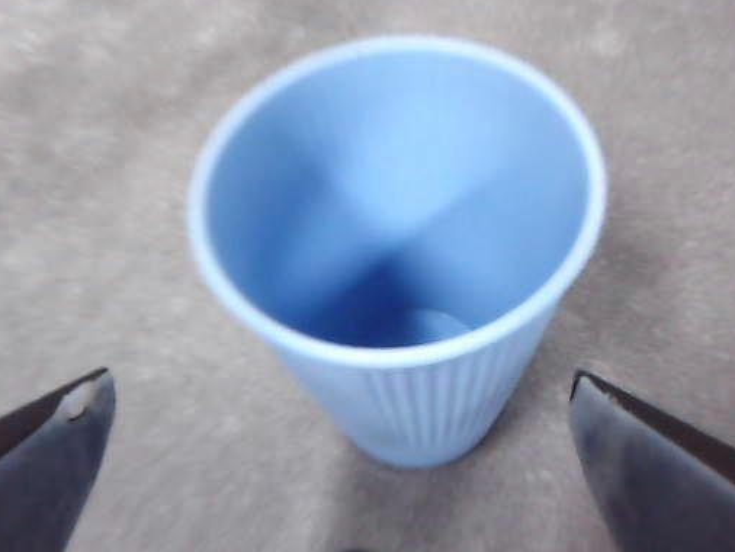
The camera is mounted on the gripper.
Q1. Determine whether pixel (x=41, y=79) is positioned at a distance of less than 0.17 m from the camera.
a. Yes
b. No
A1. b

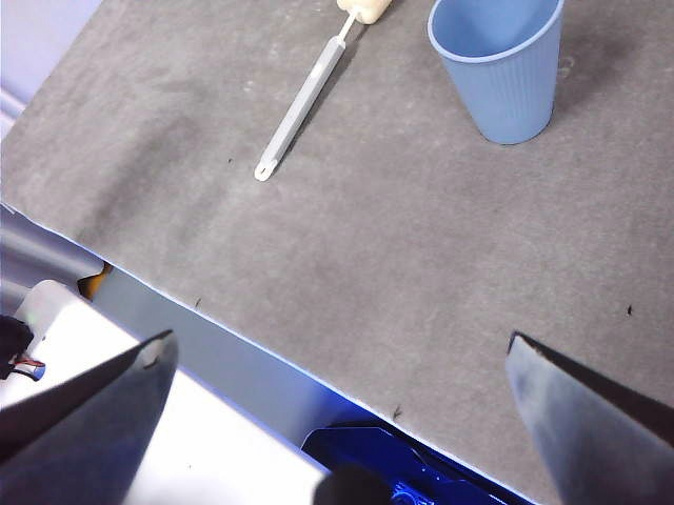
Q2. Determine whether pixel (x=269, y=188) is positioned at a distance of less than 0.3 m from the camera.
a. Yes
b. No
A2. b

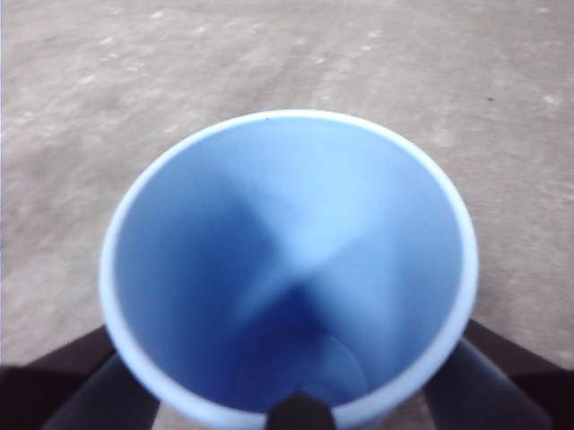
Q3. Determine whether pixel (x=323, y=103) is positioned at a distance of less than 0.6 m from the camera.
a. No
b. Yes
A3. b

